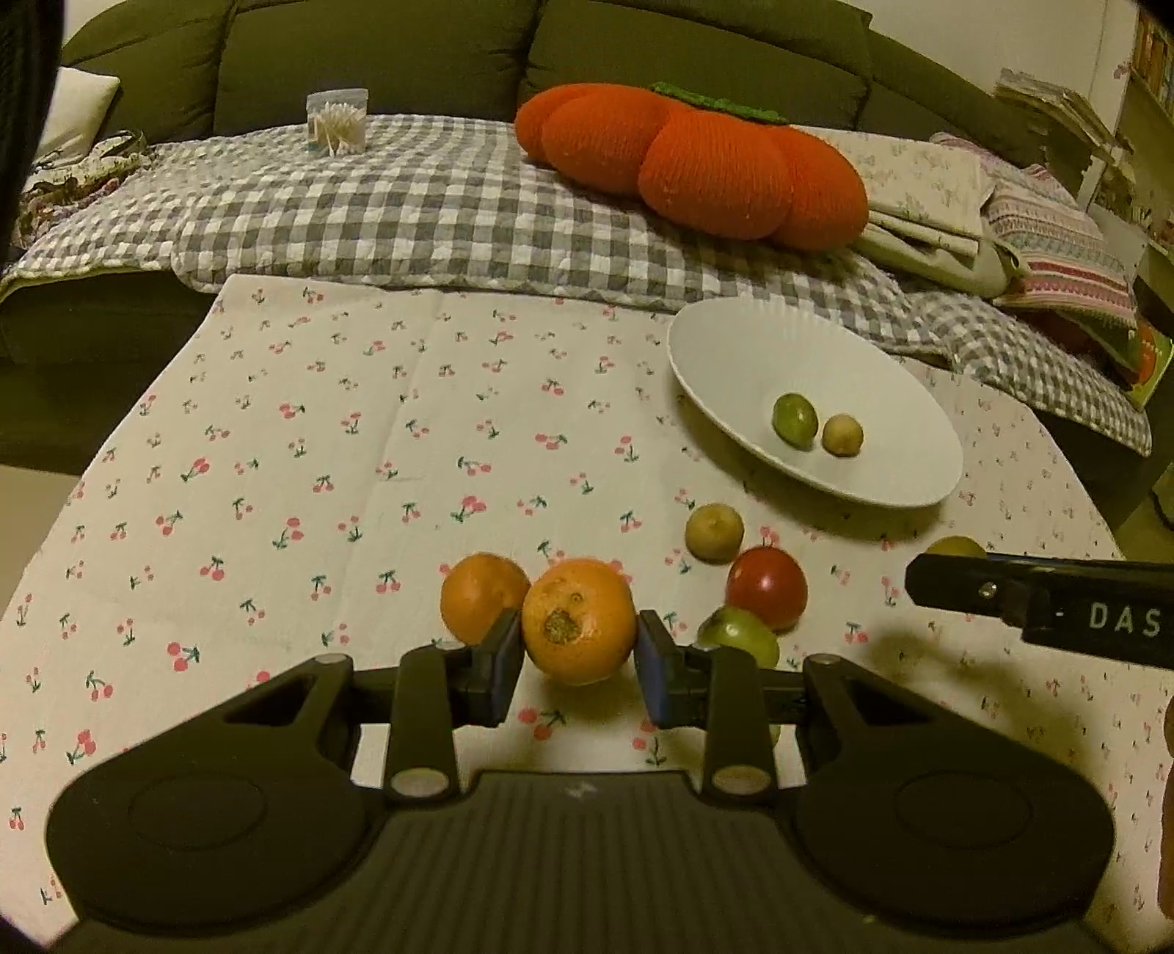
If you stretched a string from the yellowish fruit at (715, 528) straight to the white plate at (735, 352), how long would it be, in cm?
16.7
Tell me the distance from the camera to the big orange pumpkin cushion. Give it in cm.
36.4
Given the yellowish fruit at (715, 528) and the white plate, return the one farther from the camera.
white plate
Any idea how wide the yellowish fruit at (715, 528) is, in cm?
2.7
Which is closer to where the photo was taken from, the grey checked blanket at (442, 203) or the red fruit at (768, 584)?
red fruit
